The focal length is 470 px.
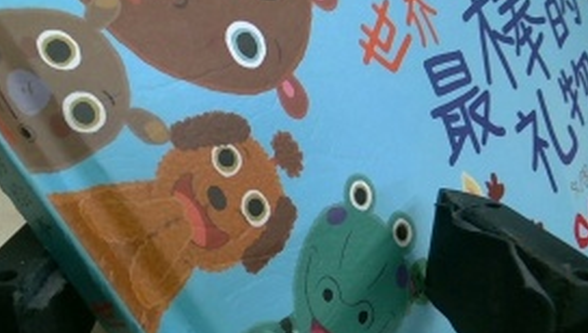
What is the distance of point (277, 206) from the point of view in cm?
8.2

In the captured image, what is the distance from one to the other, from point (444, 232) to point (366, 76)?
0.04 m

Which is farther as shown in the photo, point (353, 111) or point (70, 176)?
point (353, 111)

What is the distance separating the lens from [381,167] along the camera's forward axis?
98 millimetres

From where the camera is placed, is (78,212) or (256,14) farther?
(256,14)

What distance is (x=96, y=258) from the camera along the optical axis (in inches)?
2.44

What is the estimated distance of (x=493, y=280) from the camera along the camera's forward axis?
7.8 centimetres

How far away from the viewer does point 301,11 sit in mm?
92

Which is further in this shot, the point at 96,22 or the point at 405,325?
the point at 405,325

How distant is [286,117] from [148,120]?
2.6 centimetres

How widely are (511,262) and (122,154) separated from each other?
2.37 inches

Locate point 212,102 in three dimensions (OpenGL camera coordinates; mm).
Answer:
(-14, 11, -78)

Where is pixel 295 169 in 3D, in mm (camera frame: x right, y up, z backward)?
(0, -1, -85)

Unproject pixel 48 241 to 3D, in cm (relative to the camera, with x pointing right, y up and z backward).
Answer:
(-3.6, -1.1, -6.4)

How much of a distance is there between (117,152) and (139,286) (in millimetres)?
20

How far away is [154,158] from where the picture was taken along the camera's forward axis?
7.0cm

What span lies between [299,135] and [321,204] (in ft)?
0.04

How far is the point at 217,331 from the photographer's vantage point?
7.1cm

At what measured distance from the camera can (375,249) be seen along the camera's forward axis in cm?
9.3

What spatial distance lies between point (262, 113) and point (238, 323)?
0.04 m

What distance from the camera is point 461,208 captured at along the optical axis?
0.290 ft
